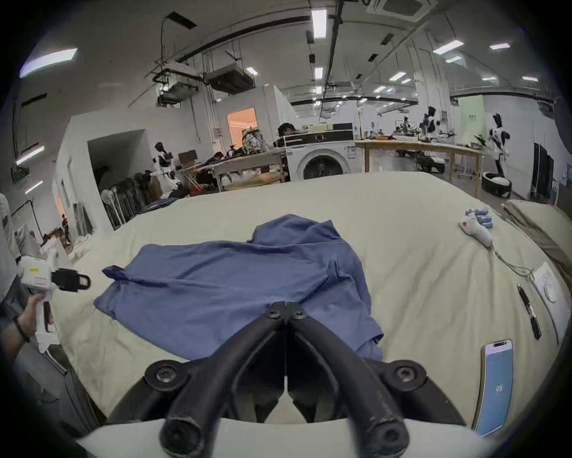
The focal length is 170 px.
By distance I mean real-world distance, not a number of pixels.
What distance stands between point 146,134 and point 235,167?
4.431 m

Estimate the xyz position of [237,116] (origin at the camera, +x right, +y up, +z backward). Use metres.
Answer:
(-1.830, 4.218, -5.473)

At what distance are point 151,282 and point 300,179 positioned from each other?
138.8 cm

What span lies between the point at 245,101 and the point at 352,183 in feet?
21.224

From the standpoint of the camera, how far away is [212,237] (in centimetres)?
51.5

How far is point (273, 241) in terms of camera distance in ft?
1.342

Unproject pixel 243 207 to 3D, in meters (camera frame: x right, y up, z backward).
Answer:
(-0.182, 0.091, -0.720)

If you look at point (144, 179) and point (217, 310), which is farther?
point (144, 179)

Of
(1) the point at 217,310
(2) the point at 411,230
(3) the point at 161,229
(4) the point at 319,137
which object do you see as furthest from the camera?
(4) the point at 319,137

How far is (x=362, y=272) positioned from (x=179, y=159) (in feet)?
19.427

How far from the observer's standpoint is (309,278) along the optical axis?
0.986ft

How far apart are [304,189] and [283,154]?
0.876m

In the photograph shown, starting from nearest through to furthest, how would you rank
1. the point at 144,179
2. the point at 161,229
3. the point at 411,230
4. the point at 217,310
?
the point at 217,310 → the point at 411,230 → the point at 161,229 → the point at 144,179

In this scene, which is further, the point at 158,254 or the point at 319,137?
the point at 319,137

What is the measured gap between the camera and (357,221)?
0.458 m

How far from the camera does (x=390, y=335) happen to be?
181 millimetres

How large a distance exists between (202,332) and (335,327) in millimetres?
210

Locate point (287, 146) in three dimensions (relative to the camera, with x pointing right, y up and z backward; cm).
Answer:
(1.4, 70.2, -136.2)

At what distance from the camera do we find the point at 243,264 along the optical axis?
36.8 centimetres

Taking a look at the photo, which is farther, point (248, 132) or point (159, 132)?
point (159, 132)

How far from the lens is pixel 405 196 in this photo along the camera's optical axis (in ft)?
1.852

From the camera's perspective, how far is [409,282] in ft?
0.812

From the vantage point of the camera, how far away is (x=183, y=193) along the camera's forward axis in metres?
3.452
